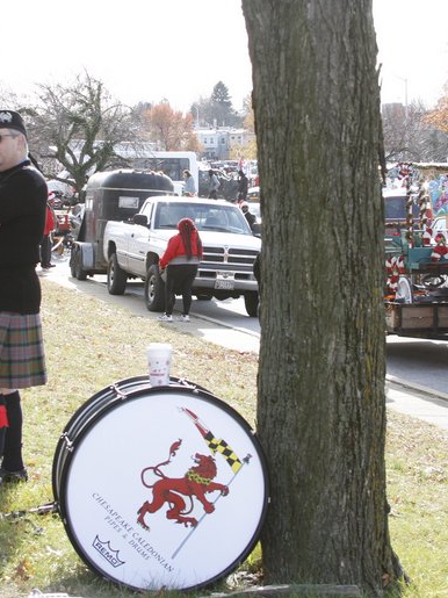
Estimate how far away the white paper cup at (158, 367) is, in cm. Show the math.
Edge pixels: (160, 343), (158, 386)
Actual size ≈ 17.9 cm
Apparent size = √((160 − 158)² + (386 − 343)²) = 43 px
Focal length ≈ 1050 px
Distance = focal length × actual size / apparent size = 1050 × 17.9 / 43 = 437.1 cm
